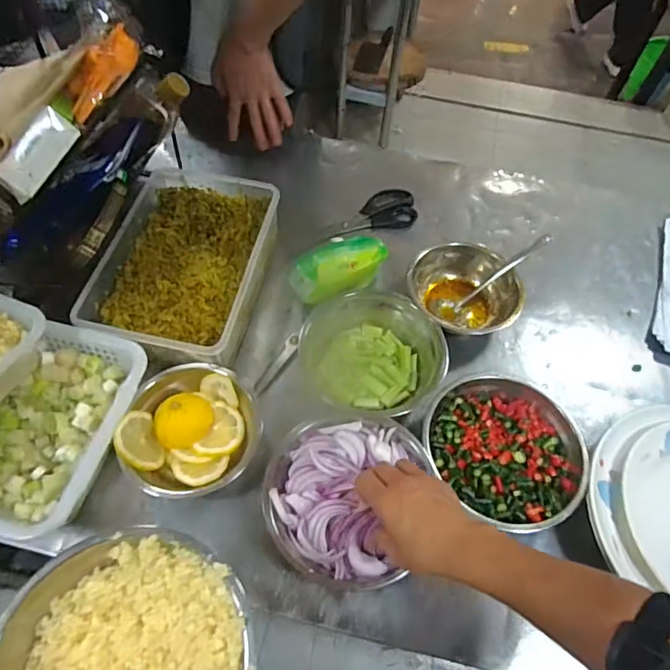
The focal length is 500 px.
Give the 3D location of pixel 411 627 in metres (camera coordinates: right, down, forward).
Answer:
(0.082, 0.314, 0.535)

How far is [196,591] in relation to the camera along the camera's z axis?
15.52 inches

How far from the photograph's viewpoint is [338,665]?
114.5cm

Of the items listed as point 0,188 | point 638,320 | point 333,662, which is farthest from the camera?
point 333,662

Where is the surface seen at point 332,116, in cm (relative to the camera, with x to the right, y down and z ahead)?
(-0.9, -82.6, 188.5)

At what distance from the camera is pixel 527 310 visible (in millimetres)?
731

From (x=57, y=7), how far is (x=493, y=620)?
2.742 feet

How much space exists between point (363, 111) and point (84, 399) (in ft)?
5.694

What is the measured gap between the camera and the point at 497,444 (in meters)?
0.601

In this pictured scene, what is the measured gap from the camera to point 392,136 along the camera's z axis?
2008 millimetres

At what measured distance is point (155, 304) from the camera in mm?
682

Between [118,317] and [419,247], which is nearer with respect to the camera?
[118,317]

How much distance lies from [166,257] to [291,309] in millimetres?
194

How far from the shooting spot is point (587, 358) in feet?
2.331

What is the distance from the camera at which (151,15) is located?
2.530 feet

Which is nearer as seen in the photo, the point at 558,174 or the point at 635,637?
the point at 635,637

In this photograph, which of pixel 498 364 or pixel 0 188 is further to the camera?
pixel 498 364

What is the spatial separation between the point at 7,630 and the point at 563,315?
0.729 m

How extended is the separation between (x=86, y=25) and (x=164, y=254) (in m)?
0.289

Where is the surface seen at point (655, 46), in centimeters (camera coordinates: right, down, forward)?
(130.1, -117.2, 202.2)

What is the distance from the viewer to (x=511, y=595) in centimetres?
38.9

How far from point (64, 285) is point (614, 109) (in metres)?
2.574

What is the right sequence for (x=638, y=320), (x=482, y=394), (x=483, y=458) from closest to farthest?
(x=483, y=458)
(x=482, y=394)
(x=638, y=320)
